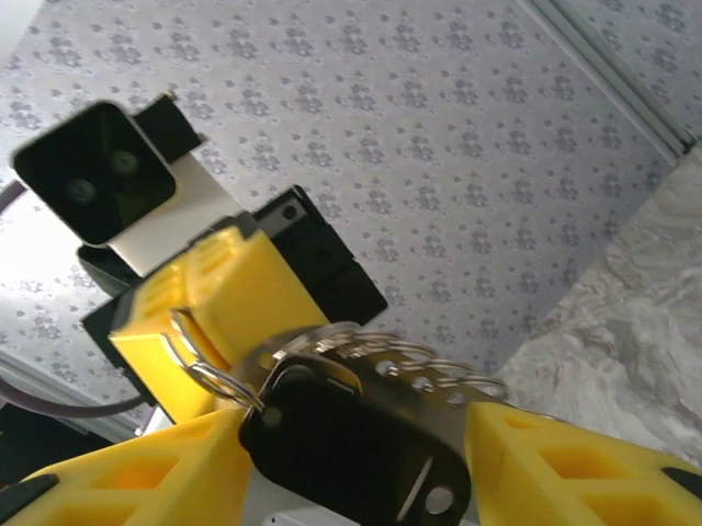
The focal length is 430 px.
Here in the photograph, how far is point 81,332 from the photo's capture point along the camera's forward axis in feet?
2.431

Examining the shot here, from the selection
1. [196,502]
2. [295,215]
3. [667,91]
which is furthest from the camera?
[667,91]

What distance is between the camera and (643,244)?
676mm

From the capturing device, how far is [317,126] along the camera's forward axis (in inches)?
27.69

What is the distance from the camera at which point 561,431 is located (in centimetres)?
7.5

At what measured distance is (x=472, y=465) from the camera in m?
0.090

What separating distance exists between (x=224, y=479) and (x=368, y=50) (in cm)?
71.9

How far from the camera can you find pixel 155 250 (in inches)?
6.75

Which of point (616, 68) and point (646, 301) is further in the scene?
point (616, 68)

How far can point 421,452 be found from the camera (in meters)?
0.086

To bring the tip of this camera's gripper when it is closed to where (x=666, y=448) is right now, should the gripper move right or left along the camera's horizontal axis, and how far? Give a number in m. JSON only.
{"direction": "right", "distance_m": 0.350}

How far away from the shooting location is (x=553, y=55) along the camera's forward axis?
71.5cm

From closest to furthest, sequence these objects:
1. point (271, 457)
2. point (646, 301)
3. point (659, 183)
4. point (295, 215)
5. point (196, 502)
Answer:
point (196, 502) < point (271, 457) < point (295, 215) < point (646, 301) < point (659, 183)

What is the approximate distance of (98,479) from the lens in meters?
0.065

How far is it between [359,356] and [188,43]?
70.9 centimetres

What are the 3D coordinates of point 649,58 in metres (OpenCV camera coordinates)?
(0.459, -0.317, 0.655)

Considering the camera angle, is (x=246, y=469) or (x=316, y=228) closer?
(x=246, y=469)

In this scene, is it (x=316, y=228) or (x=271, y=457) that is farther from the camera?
(x=316, y=228)

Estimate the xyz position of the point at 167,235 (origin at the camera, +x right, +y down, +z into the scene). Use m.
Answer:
(-0.074, -0.011, 0.171)

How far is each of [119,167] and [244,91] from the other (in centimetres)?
58.1

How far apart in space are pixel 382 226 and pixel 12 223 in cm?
60.7

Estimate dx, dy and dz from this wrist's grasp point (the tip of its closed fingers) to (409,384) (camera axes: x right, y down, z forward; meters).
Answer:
(0.012, -0.008, 0.003)

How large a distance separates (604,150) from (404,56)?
401 mm

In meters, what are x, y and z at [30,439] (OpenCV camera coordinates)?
(-0.609, 0.334, 0.802)

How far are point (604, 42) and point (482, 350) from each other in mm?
571

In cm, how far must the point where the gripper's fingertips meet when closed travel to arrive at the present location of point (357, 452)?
0.7

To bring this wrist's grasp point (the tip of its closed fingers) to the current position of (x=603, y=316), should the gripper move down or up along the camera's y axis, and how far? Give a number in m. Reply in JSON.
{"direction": "down", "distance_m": 0.046}
